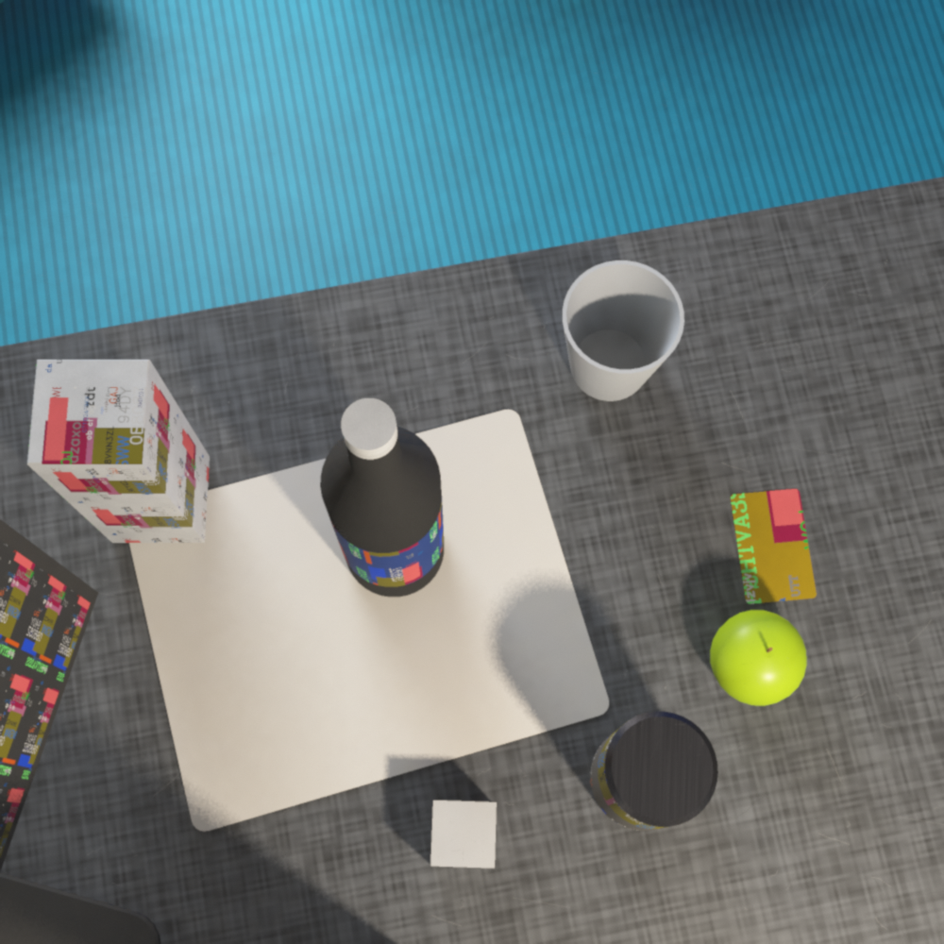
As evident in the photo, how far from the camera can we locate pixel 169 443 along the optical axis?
897 mm

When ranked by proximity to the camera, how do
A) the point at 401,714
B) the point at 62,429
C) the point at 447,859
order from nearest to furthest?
1. the point at 62,429
2. the point at 447,859
3. the point at 401,714

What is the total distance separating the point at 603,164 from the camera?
1803 millimetres

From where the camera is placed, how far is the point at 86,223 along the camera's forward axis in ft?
5.815

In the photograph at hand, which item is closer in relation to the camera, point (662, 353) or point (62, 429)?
point (62, 429)

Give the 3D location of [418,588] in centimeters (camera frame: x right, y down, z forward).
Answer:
(-4.0, 8.7, 100.5)

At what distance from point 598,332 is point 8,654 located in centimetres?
53.1

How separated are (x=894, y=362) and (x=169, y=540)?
584 millimetres

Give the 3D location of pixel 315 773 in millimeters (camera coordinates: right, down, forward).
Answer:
(-113, 219, 975)

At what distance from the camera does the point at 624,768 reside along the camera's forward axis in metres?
0.871

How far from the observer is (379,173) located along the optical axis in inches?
70.73

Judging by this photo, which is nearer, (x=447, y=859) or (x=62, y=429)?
(x=62, y=429)

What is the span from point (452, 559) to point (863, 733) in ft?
1.080

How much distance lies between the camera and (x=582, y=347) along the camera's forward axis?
106.6 centimetres

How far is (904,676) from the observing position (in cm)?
100.0

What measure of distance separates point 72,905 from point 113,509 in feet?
0.920

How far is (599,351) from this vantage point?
1.066 m
